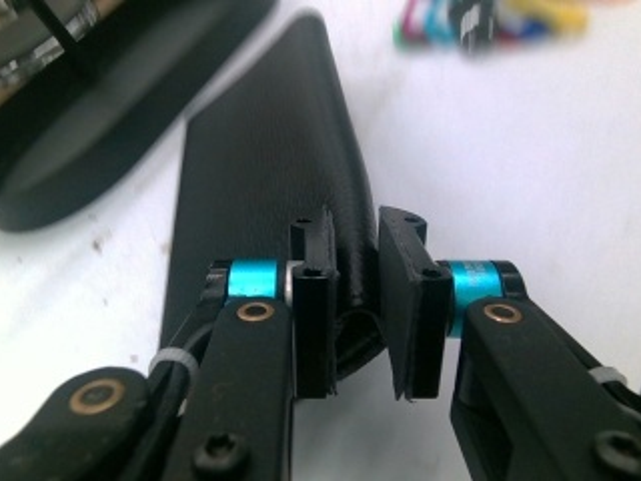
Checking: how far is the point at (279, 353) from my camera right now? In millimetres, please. About 63 mm
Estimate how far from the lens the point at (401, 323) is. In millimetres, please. About 85 mm
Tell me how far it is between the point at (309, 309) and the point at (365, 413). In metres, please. About 0.074 m
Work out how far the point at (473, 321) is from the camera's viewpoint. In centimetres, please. About 7.1 cm
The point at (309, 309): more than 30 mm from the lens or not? Yes
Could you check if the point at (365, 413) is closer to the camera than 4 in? No
